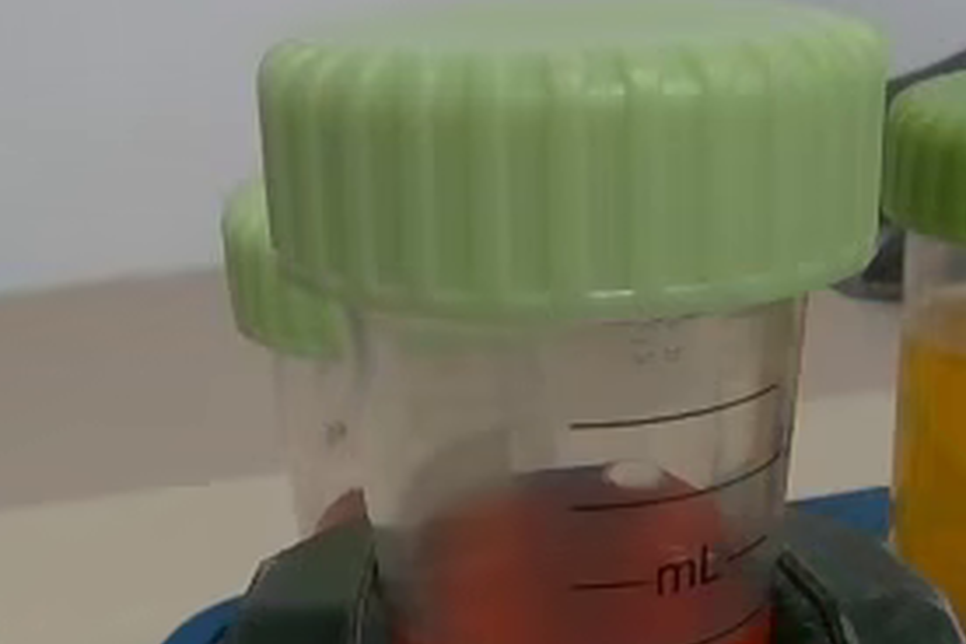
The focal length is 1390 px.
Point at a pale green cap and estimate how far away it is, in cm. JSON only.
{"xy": [509, 159], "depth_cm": 6.4}
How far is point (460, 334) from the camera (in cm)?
7.2
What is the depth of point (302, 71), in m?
0.069
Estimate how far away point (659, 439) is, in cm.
7.3
